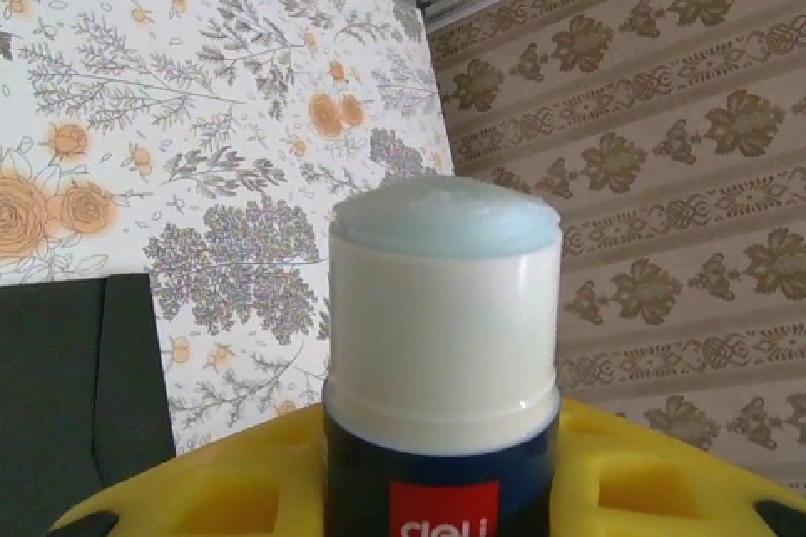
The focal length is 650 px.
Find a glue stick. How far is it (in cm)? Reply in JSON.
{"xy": [440, 393], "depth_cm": 5.9}
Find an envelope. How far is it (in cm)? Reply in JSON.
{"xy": [32, 398], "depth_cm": 30.6}
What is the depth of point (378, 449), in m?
0.062
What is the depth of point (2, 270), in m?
0.312
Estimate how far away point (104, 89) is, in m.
0.387
